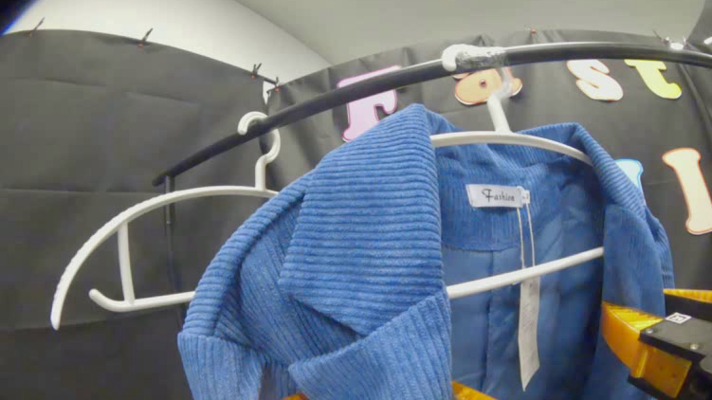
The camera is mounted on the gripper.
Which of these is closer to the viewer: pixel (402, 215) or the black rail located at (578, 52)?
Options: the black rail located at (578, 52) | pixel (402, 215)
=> pixel (402, 215)
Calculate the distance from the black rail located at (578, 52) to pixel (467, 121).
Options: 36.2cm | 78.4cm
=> 78.4cm
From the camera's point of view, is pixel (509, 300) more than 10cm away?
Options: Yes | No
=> Yes
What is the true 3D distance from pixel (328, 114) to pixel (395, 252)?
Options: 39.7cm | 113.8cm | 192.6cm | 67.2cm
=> 113.8cm
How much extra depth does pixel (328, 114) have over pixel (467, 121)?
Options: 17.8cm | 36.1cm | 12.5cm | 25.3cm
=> 25.3cm
